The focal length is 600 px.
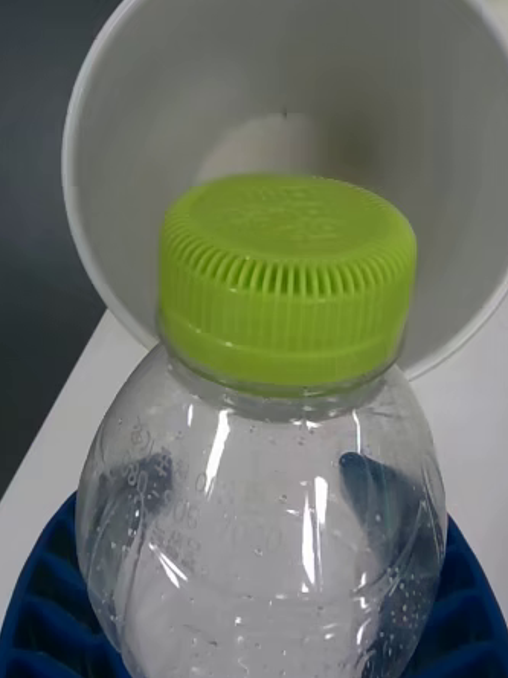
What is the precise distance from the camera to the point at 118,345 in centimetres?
49.4

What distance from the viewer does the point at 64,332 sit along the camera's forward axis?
3.986 feet

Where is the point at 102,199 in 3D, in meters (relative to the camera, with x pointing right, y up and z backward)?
(-0.072, 0.067, -0.281)

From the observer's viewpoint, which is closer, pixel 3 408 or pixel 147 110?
pixel 147 110

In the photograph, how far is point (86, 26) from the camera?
1.062m

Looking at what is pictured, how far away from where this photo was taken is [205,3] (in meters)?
0.277

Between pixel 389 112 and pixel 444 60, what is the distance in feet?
0.304

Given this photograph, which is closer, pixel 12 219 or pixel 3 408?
pixel 12 219

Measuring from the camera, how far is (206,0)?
0.901 feet

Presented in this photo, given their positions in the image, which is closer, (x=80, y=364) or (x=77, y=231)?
(x=77, y=231)

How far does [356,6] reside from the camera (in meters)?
0.289

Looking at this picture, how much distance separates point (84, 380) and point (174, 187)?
0.603ft

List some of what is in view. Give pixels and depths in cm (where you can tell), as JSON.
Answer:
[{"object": "lime-green cap", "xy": [284, 278]}, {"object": "gray bin", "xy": [301, 122], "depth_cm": 46.1}]

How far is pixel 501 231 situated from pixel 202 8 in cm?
17.8

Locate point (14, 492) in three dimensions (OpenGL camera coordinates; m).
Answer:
(-0.199, -0.127, -0.512)

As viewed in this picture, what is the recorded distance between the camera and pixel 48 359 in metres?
1.226

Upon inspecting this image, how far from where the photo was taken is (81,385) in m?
0.498
